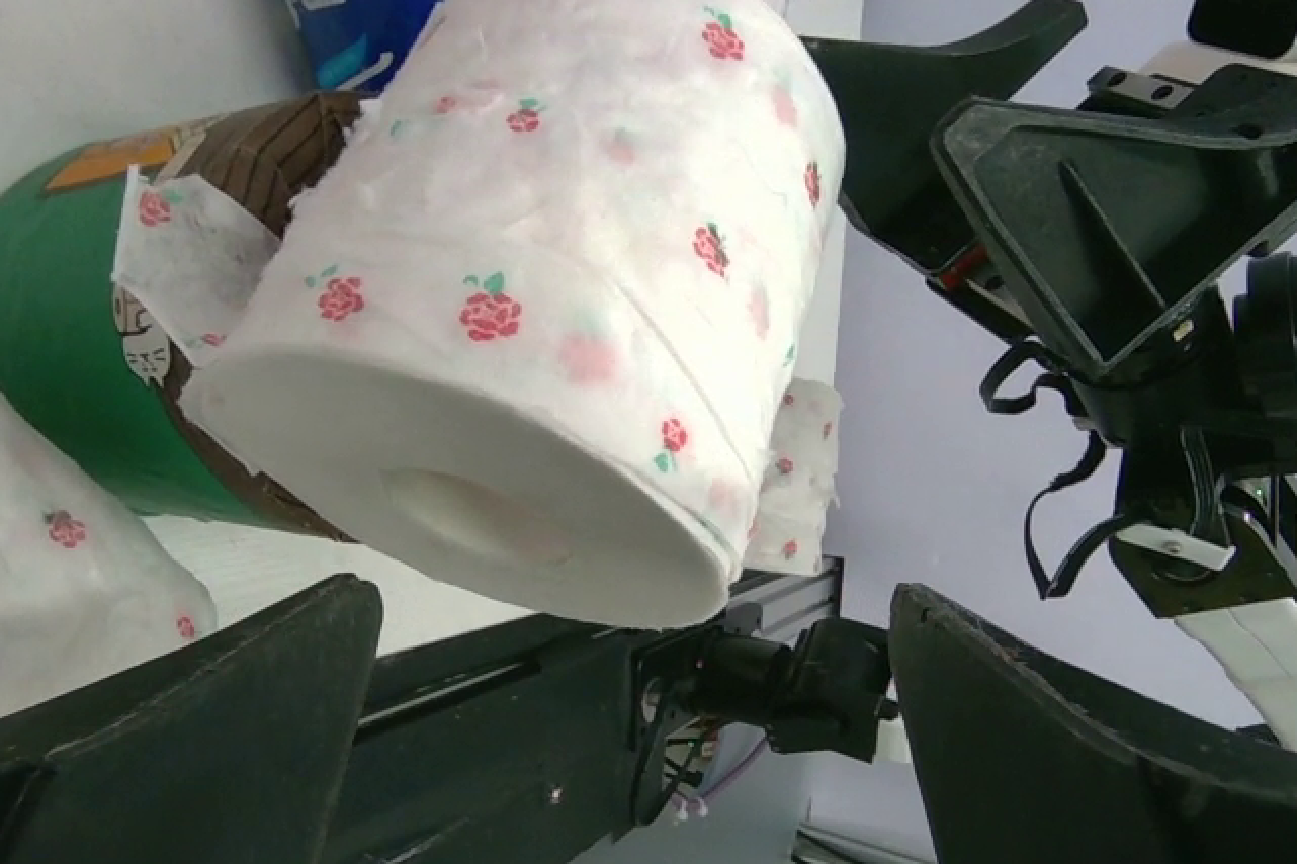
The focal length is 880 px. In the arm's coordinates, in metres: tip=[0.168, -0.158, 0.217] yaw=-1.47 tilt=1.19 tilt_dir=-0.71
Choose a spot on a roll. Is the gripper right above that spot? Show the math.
Roll: at (500, 369)
Spot straight below the gripper: (9, 484)
Offset right in the image ≈ -0.017 m (as if seen from straight overhead; perspective puts the point's pixel right of the landing spot)
Offset up in the image ≈ 0.038 m
Image right, in the arm's axes = (cos(yaw), sin(yaw)) = (cos(-1.47), sin(-1.47)) = (0.101, -0.995)
Image up, in the arm's axes = (-sin(yaw), cos(yaw)) = (0.995, 0.101)
Move = offset right × image right + offset up × image up = -0.017 × (0.101, -0.995) + 0.038 × (0.995, 0.101) = (0.036, 0.021) m
Target = tip + move = (0.168, -0.158) + (0.036, 0.021) = (0.204, -0.137) m
Length of the move = √(0.036² + 0.021²) = 0.042 m
Lined up (within 0.02 m)? 0.042 ≥ 0.02, so no
